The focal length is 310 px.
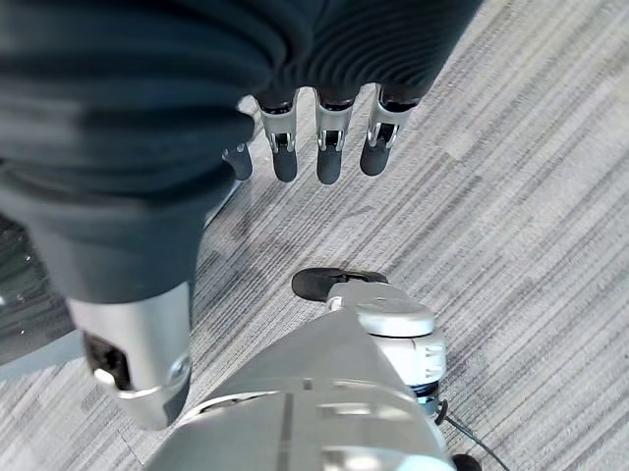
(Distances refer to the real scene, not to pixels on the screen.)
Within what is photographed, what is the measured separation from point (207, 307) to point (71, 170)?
2.092 ft

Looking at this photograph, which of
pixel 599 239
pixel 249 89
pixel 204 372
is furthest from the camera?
pixel 204 372

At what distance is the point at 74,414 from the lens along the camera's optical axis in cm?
73.6

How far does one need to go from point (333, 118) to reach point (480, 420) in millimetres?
595

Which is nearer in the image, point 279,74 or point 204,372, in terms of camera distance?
point 279,74

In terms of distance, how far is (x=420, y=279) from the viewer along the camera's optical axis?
548mm

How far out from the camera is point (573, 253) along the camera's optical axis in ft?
1.644

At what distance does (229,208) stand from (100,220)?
611 millimetres

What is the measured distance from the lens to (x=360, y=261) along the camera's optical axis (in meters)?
0.570

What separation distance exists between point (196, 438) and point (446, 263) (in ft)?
1.743

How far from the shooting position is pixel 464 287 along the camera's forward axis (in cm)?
53.4

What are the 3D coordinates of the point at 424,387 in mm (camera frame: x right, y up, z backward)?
(103, -113, -259)

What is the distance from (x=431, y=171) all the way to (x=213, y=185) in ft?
1.835

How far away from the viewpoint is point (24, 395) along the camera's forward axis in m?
0.792

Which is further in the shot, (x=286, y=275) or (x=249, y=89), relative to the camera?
(x=286, y=275)

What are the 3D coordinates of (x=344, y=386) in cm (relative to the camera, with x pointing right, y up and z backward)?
(1.7, -5.3, -12.3)

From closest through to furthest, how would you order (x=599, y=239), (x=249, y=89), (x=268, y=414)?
1. (x=249, y=89)
2. (x=268, y=414)
3. (x=599, y=239)

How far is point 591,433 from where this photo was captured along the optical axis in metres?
0.492

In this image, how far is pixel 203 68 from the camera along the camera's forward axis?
0.050m

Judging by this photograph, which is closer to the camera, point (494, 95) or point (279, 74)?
point (279, 74)

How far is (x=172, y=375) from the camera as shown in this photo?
7.5 cm

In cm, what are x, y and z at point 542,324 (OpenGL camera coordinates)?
(39.5, -11.9, -51.0)

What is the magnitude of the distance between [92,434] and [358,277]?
71.6 centimetres
